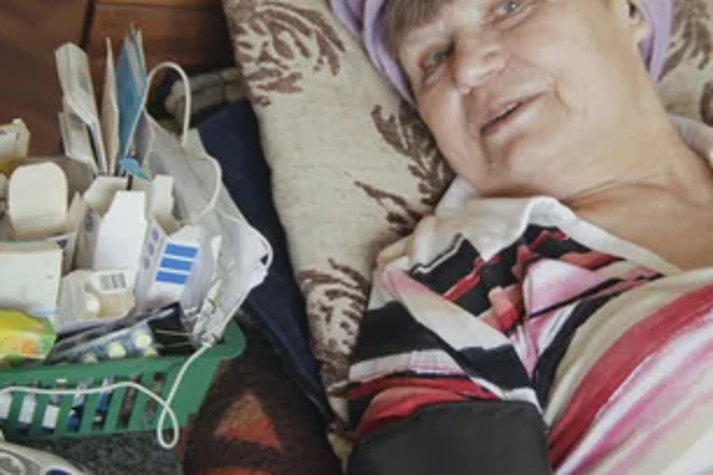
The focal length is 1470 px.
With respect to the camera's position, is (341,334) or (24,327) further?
(341,334)

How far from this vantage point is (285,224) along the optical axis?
1.43 meters

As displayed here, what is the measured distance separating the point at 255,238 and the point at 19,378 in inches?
8.4

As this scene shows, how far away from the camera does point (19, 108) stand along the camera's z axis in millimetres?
2449

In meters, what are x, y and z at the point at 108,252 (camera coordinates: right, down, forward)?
(-0.19, 0.01, 1.16)

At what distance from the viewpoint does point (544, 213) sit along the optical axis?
4.41 ft

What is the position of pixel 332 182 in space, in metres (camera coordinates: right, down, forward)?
(-0.02, -0.05, 1.45)

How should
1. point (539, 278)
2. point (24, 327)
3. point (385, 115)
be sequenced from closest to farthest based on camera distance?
point (24, 327) < point (539, 278) < point (385, 115)

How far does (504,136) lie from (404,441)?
346 millimetres

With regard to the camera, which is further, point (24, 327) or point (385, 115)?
point (385, 115)

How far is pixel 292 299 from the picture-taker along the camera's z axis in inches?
55.4

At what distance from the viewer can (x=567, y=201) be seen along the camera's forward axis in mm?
1427

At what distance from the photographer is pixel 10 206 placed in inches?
45.1

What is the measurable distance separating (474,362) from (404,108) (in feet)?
1.31

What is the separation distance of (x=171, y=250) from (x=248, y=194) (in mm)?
332

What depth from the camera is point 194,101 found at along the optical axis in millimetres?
1594

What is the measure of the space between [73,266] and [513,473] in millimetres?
385

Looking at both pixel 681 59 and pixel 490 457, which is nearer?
pixel 490 457

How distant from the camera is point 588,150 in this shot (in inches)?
55.0

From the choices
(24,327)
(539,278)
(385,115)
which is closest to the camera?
(24,327)

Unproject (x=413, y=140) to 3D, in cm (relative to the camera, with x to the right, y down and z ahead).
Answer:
(6, -10, 153)

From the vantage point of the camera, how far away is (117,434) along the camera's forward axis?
1.22 m

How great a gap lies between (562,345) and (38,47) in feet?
5.21
